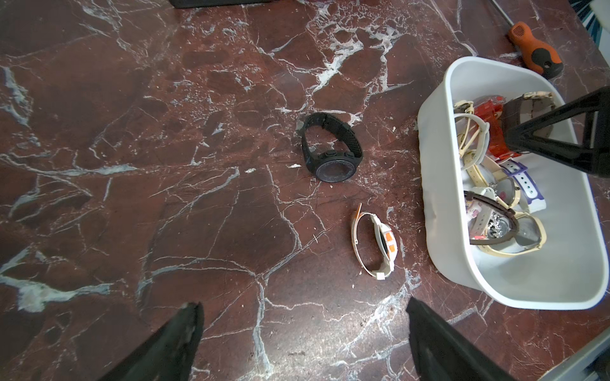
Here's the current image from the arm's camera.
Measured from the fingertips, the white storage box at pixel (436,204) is 7.9 inches away.
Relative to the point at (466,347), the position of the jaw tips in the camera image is higher.
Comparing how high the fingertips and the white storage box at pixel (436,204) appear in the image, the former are lower.
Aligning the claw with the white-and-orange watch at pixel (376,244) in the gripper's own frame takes 3.2 inches right and 2.8 inches down.
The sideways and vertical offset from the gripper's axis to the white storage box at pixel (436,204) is 5.6 inches right and 1.2 inches down.
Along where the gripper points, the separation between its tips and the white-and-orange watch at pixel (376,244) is 4.9 inches.
